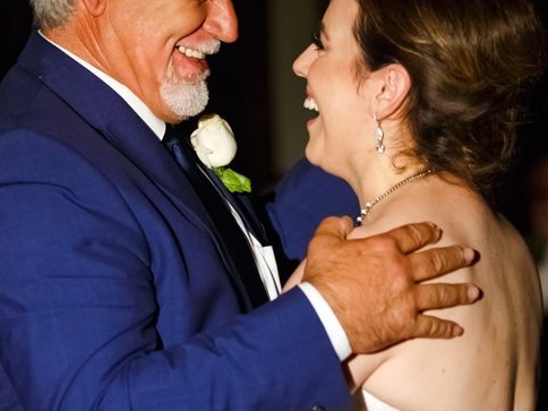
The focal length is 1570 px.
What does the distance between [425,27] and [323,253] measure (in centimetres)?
37

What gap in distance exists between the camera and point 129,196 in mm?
1589

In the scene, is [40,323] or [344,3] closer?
[40,323]

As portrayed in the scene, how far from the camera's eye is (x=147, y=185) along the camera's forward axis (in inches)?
65.4

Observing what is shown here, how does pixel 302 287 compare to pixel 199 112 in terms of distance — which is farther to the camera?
pixel 199 112

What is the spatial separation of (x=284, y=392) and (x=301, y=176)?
827 mm

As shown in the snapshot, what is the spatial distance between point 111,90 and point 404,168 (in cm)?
37

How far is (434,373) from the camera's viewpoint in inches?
70.7

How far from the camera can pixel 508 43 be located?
1.80m

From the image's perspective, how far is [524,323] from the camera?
6.16ft

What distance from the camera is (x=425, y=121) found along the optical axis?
1.85 m

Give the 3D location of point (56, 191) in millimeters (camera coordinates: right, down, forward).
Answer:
(-214, -13, 1539)

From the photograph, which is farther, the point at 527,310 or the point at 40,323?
the point at 527,310

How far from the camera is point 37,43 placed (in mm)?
1805

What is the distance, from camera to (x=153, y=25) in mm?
1766

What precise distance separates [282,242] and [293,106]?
6.08 metres

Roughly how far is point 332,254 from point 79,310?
255 mm

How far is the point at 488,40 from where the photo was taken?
179cm

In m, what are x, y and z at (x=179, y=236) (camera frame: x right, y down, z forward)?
(-0.10, 0.03, 1.64)

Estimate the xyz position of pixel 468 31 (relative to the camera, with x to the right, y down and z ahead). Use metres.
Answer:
(0.22, -0.20, 1.79)

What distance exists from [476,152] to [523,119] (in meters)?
0.07
